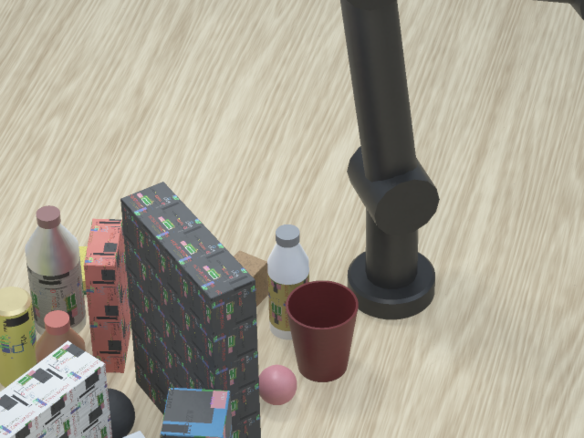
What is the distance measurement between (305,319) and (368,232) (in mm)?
139

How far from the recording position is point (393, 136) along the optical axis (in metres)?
2.73

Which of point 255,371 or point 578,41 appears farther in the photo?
point 578,41

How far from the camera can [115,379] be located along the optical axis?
9.261 ft

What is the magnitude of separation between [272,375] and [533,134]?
0.65 meters

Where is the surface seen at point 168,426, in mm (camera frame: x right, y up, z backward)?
(-136, -229, -2476)

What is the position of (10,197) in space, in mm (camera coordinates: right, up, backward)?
(-388, 30, -3098)

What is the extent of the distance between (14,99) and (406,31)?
597 mm

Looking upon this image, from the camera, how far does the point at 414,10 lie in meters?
3.42

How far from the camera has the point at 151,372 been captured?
2.75m

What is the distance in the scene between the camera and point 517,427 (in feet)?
9.01

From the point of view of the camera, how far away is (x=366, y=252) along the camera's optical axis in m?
2.89

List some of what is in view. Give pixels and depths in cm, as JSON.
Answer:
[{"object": "ball", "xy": [277, 384], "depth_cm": 275.0}, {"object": "can", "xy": [15, 334], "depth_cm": 274.4}]

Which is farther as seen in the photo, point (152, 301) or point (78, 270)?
point (78, 270)

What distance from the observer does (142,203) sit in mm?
2614

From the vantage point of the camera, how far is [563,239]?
3.01m

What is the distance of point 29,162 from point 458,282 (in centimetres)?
64.2

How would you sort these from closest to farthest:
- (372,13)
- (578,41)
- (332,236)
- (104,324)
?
(372,13), (104,324), (332,236), (578,41)
